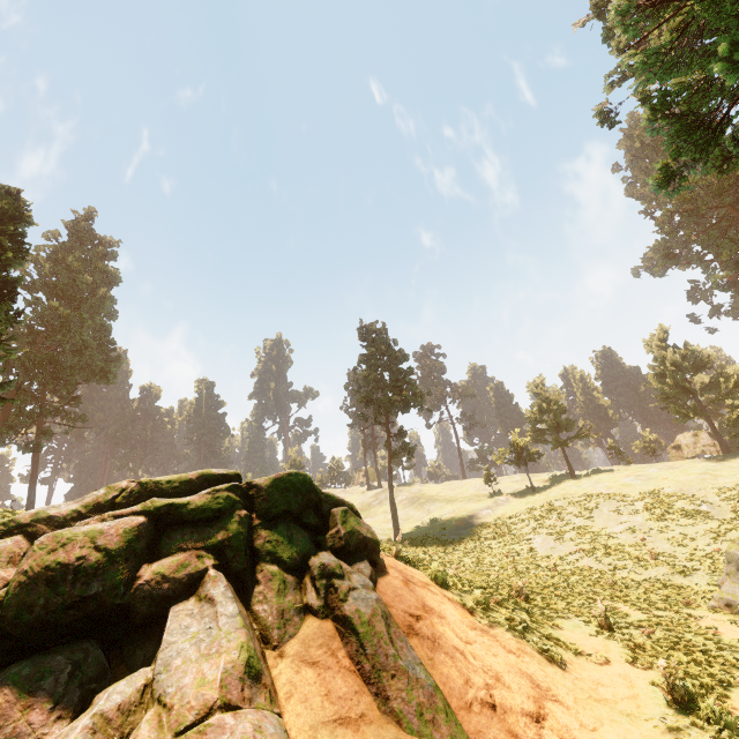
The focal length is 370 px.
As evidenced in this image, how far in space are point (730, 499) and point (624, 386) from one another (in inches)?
2457

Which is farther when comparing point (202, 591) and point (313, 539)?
point (313, 539)

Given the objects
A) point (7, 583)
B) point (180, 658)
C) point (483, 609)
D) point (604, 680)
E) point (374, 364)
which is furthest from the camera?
point (374, 364)

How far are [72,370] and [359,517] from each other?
39422 mm

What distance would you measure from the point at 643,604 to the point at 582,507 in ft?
55.7

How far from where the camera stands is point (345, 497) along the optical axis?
2480 inches

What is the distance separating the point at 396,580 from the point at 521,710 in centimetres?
372

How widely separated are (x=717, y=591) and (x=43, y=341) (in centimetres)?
5876

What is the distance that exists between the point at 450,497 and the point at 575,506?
65.0 feet

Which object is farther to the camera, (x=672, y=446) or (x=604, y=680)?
(x=672, y=446)

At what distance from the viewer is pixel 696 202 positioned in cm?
4519

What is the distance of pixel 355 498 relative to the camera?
198ft

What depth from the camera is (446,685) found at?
7.46 metres

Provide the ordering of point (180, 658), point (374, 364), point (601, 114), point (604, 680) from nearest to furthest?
point (180, 658), point (604, 680), point (601, 114), point (374, 364)

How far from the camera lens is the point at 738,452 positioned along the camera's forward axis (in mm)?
39812

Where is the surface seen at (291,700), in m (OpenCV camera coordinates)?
(-1.36, 5.79, 6.47)

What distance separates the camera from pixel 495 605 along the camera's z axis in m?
11.3

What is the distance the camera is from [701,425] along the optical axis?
69938mm

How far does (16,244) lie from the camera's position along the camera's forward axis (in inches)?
772

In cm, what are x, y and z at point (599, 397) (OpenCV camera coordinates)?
(4633, 569, 7431)

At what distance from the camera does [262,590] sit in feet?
27.0

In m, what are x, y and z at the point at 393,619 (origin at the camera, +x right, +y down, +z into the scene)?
(0.52, 5.51, 8.15)

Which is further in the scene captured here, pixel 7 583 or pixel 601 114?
pixel 601 114
